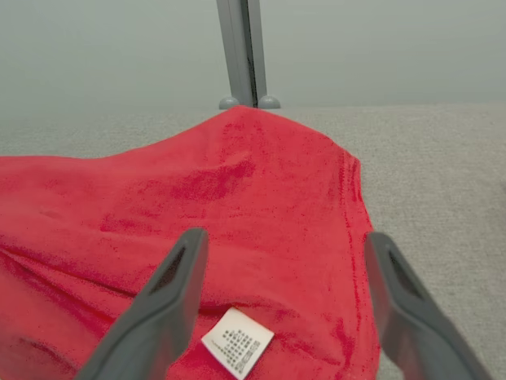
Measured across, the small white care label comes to 25 mm.
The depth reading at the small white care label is 184 mm.
